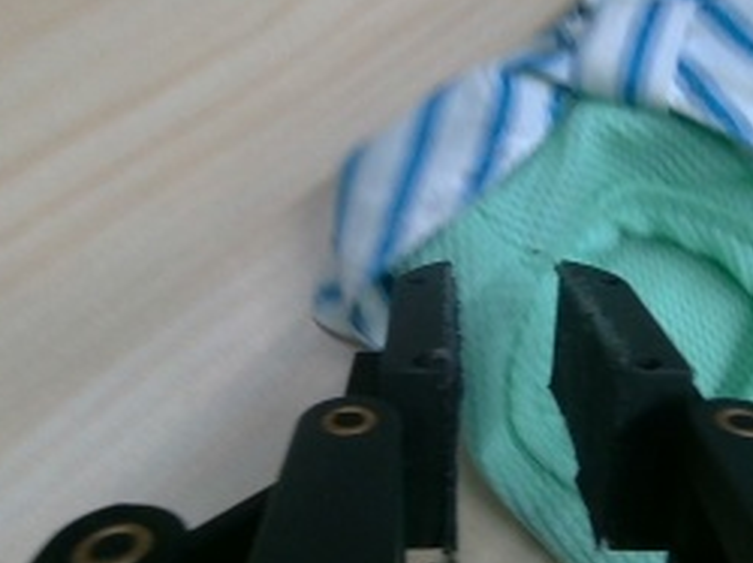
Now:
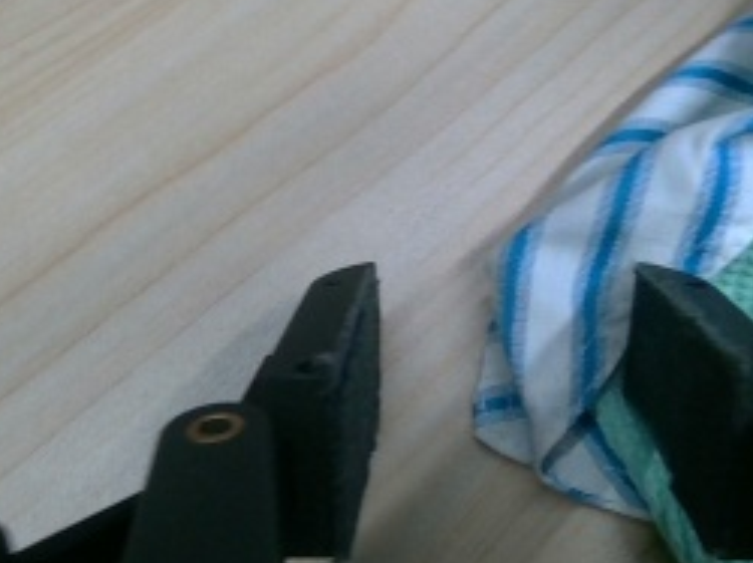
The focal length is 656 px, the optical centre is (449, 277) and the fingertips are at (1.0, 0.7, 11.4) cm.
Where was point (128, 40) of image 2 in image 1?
[72, 21]
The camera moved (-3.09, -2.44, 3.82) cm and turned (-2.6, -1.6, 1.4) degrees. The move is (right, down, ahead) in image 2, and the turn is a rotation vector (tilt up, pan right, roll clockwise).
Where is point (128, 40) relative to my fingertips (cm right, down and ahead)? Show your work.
Same point in image 1: (72, 21)
Lens distortion: small
With the camera's turn undone = (72, 21) rotated by (2.6, 1.6, -1.4) degrees = (83, 0)
Shift in x = 83 − 128 = -45 px
Pixels from centre = 83 − 449 = -366 px
Depth = (focal length × move right − pixels from centre × move ahead) ÷ shift = (656 × (-3.09) − (-366) × 3.82) ÷ (-45) = (-2027.04 − (-1398.12)) ÷ (-45) = -628.92 ÷ (-45) = 14.0 cm
Right of the camera = (x − centre x) × depth ÷ focal length = (128 − 449) × 14.0 ÷ 656 = -6.9 cm
Down from the camera = (y − centre y) × depth ÷ focal length = (40 − 277) × 14.0 ÷ 656 = -5.1 cm
Offset = (right, down, depth) − fingertips = (-6.9, -5.1, 14.0) − (1.0, 0.7, 11.4) = (-7.9, -5.8, 2.6) cm
Would the fingertips close on that exact spot? no
